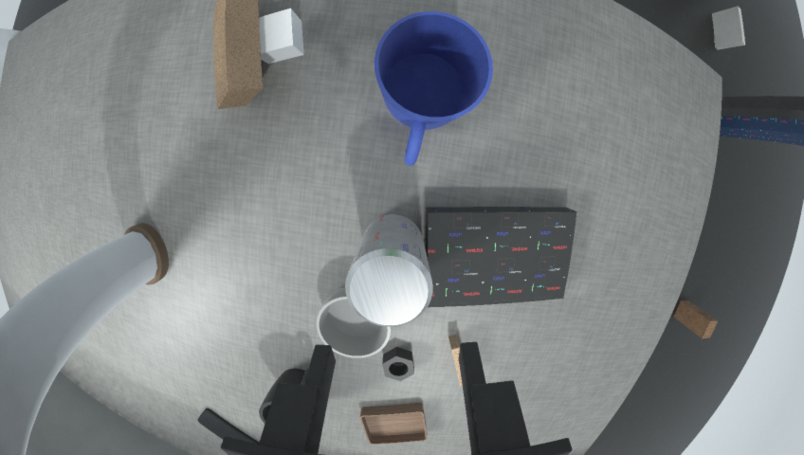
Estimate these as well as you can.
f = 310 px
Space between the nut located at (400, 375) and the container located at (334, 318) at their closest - 3cm
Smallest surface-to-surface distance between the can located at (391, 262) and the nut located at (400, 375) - 11cm
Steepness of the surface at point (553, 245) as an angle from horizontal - 0 degrees
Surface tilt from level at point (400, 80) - 0 degrees
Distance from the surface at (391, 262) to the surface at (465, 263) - 13cm
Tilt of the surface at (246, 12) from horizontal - 42 degrees
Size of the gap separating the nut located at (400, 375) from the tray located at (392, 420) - 7cm
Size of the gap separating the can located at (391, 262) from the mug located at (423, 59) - 6cm
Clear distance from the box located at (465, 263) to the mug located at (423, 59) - 6cm
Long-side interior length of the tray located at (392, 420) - 9cm
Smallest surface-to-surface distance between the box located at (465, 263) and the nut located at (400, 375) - 8cm
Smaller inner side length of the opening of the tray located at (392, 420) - 7cm
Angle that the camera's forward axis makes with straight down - 15 degrees
